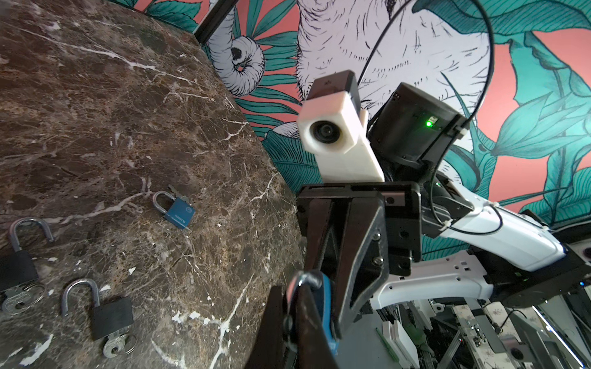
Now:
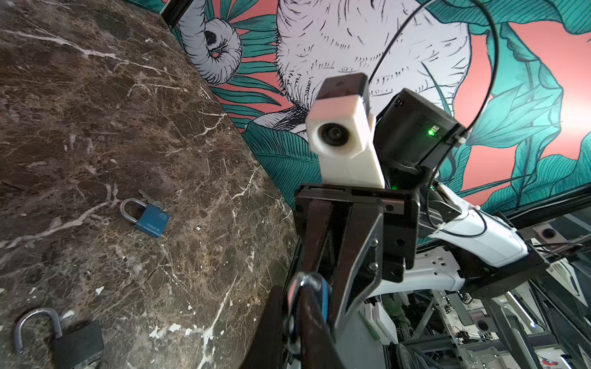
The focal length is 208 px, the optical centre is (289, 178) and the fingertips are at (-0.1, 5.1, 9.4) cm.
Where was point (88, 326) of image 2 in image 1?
[121, 300]
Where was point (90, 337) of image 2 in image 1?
[122, 310]
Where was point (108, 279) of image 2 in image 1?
[139, 261]
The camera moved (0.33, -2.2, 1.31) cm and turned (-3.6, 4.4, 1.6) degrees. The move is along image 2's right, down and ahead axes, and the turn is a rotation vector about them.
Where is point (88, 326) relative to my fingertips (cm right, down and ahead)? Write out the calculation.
Same point in image 1: (121, 300)
Lens distortion: small
With the camera's turn undone = (121, 300) rotated by (3.6, -4.4, -1.6) degrees = (103, 295)
Disparity in y = 295 - 326 = -31 px
Pixels from centre = 295 - 178 = 117 px
Depth = (focal length * move down - pixels from centre * move ahead) / disparity = (208 * (-2.2) - 117 * 1.31) / (-31) = (-457.6 - 153.27) / (-31) = -610.87 / (-31) = 19.7 cm
Right of the camera ≈ -19.1 cm
Down from the camera ≈ 13.2 cm
Offset = (right, down, depth) - fingertips = (-19.1, 13.2, 19.7) - (-0.1, 5.1, 9.4) = (-19.0, 8.1, 10.3) cm
Would the fingertips close on that exact spot? no
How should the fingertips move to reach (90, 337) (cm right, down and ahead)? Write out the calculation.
Same point in image 1: (122, 310)
Lens distortion: small
With the camera's turn undone = (122, 310) rotated by (3.6, -4.4, -1.6) degrees = (105, 305)
Disparity in y = 305 - 337 = -32 px
Pixels from centre = 305 - 178 = 127 px
Depth = (focal length * move down - pixels from centre * move ahead) / disparity = (208 * (-2.2) - 127 * 1.31) / (-32) = (-457.6 - 166.37) / (-32) = -623.97 / (-32) = 19.5 cm
Right of the camera ≈ -18.7 cm
Down from the camera ≈ 14.1 cm
Offset = (right, down, depth) - fingertips = (-18.7, 14.1, 19.5) - (-0.1, 5.1, 9.4) = (-18.6, 9.0, 10.1) cm
Would the fingertips close on that exact spot? no
